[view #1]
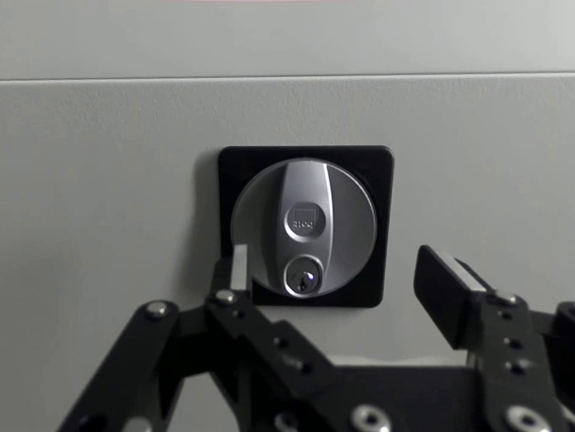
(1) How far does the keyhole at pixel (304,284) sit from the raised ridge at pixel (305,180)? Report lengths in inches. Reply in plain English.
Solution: A string stretched from the raised ridge at pixel (305,180) to the keyhole at pixel (304,284) would measure 2.2in.
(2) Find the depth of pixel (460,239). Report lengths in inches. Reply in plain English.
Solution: Pixel (460,239) appears at a camera distance of 9.4in.
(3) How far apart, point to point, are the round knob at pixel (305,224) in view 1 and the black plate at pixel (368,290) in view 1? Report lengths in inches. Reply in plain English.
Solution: Between the round knob at pixel (305,224) in view 1 and the black plate at pixel (368,290) in view 1, the distance is 2.2in.
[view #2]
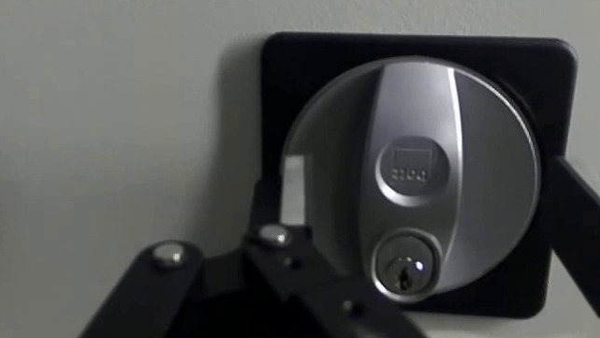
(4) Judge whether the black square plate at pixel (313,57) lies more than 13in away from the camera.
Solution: No
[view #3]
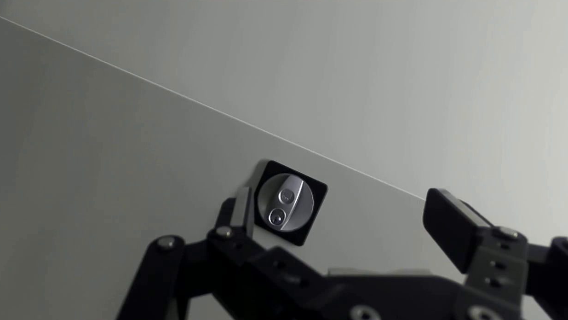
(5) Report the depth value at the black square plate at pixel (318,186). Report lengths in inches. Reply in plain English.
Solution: The black square plate at pixel (318,186) is at a depth of 16.9in.
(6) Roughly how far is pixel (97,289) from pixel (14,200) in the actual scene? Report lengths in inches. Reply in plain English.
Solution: distance from pixel (97,289) to pixel (14,200) is roughly 7.9in
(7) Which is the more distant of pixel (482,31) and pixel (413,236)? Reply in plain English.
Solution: Looking at pixel (482,31) and pixel (413,236), the one further back is pixel (482,31).
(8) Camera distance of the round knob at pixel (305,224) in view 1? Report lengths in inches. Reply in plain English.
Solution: The picture puts the round knob at pixel (305,224) in view 1 at a depth of 8.6in.
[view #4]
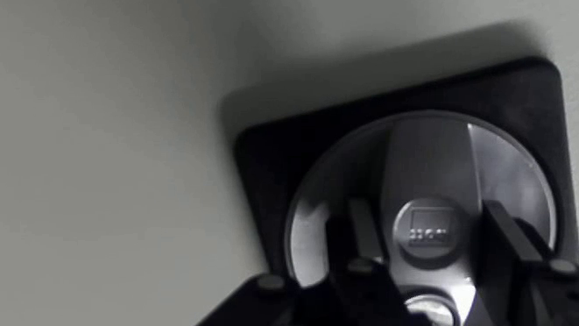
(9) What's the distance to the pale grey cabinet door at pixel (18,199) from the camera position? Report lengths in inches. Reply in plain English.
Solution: In camera coordinates, the pale grey cabinet door at pixel (18,199) has a depth of 6.2in.
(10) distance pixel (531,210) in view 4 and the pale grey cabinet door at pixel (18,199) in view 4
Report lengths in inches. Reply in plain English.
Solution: The actual distance between pixel (531,210) in view 4 and the pale grey cabinet door at pixel (18,199) in view 4 is close to 5.2in.
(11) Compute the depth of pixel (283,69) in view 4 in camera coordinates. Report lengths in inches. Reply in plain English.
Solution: Pixel (283,69) in view 4 appears at a camera distance of 5.8in.
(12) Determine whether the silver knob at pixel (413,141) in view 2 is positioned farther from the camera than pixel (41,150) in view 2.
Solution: No
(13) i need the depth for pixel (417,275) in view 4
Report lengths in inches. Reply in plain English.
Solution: Looking through the camera, pixel (417,275) in view 4 is about 6.1in away.
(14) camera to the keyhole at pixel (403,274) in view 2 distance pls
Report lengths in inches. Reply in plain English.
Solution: Seen from the camera, the keyhole at pixel (403,274) in view 2 lies at a depth of 7.8in.
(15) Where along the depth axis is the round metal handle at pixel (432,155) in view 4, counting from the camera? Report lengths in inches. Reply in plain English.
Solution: The round metal handle at pixel (432,155) in view 4 is at a depth of 5.9in.
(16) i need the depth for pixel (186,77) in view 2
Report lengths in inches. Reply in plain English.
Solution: Seen from the camera, pixel (186,77) in view 2 lies at a depth of 8.2in.
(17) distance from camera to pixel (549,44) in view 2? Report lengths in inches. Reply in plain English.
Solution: Pixel (549,44) in view 2 is at a depth of 7.3in.
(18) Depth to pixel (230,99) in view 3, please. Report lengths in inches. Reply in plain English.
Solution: Seen from the camera, pixel (230,99) in view 3 lies at a depth of 19.8in.
